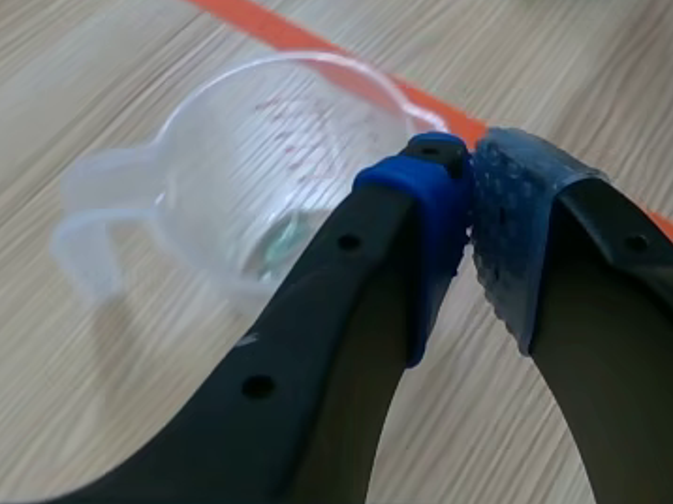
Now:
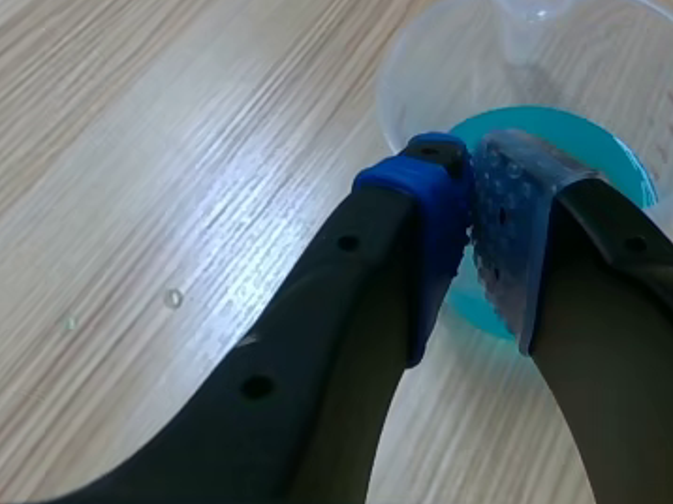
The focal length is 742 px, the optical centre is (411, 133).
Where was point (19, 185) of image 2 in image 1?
out of view
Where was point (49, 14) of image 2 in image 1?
out of view
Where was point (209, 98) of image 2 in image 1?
out of view
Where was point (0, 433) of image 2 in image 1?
out of view
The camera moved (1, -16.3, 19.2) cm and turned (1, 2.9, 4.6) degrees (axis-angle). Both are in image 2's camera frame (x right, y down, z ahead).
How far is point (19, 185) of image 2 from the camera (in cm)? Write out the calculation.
Same point in image 1: out of view, so can't triangulate
Estimated depth ≈ 28.4 cm
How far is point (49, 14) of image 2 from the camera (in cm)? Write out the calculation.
Same point in image 1: out of view, so can't triangulate
Estimated depth ≈ 34.0 cm
